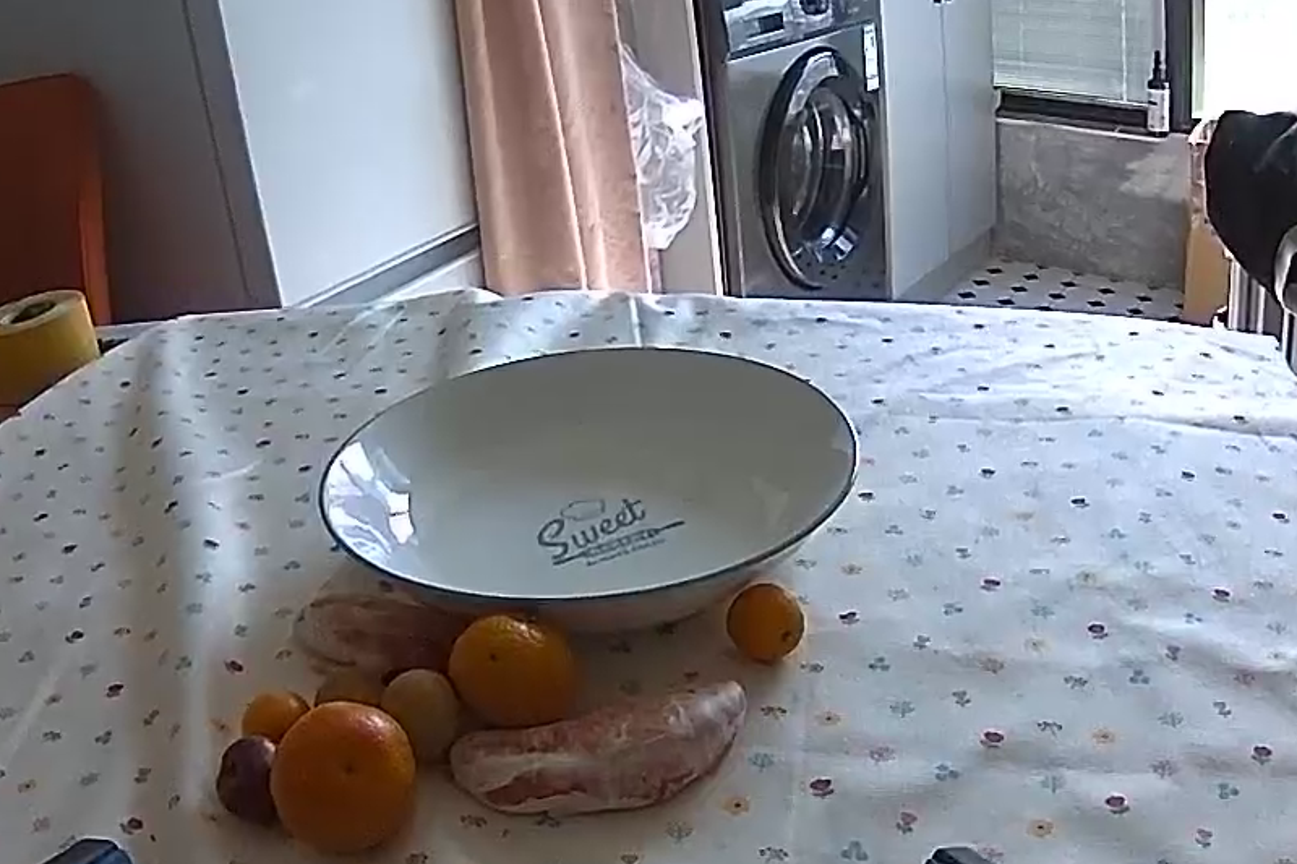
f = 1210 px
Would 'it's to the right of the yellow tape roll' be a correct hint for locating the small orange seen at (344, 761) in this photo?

Yes.

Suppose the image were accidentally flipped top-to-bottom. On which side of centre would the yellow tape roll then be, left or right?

Left.

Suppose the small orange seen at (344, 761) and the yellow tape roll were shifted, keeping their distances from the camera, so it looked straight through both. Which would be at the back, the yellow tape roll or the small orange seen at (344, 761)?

The yellow tape roll.

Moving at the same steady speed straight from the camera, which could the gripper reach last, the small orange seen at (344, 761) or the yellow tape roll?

The yellow tape roll.

